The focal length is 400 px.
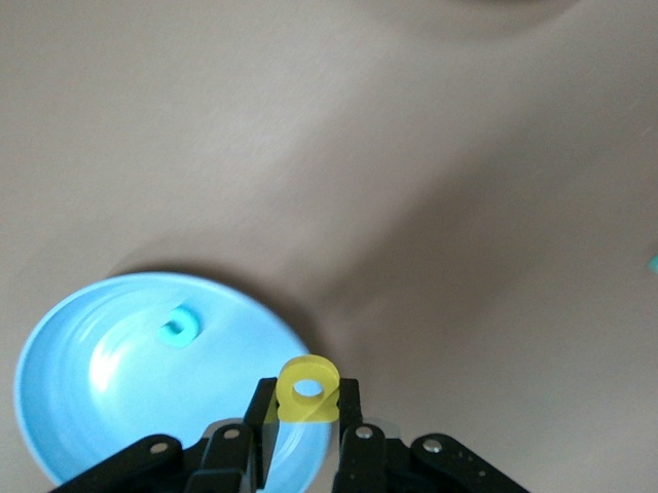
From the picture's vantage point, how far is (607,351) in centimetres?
25.8

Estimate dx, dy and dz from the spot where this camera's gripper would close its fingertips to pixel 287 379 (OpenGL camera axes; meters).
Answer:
(-0.007, 0.013, 0.013)

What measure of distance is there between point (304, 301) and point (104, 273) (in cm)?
12.9

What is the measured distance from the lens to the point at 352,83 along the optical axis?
0.724 ft

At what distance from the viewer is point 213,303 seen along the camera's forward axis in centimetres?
24.6

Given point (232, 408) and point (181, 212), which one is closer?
point (181, 212)

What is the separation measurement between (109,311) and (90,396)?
0.070m

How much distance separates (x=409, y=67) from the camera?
21.8 centimetres

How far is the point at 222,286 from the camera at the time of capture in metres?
0.252

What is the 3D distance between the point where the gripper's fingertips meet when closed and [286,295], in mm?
97

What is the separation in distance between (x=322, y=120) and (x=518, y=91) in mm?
110

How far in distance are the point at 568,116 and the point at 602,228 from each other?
0.232 feet

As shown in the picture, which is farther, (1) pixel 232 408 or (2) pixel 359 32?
(1) pixel 232 408

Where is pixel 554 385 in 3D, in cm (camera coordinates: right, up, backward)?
(14.9, -9.0, -26.5)

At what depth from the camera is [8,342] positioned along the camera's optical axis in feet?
0.878

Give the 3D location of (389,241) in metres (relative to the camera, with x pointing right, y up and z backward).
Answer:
(0.035, 0.006, -0.243)

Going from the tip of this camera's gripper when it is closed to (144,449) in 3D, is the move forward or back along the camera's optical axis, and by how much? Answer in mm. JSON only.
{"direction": "back", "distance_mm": 57}

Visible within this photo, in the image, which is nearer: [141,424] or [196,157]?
[196,157]

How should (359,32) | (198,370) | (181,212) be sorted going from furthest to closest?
(198,370) → (181,212) → (359,32)

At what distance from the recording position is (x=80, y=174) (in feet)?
0.776

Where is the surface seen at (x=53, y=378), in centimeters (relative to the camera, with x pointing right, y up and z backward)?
(-18.2, -8.3, -25.8)

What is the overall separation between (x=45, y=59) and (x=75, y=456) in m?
0.254

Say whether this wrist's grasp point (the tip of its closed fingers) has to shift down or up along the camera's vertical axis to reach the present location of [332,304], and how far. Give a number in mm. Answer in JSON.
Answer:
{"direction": "up", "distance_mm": 28}

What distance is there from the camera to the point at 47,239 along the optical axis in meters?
0.248

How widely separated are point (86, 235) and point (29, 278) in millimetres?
52

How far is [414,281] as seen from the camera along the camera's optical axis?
0.249 meters

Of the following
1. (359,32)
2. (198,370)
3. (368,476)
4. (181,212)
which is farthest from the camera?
(198,370)
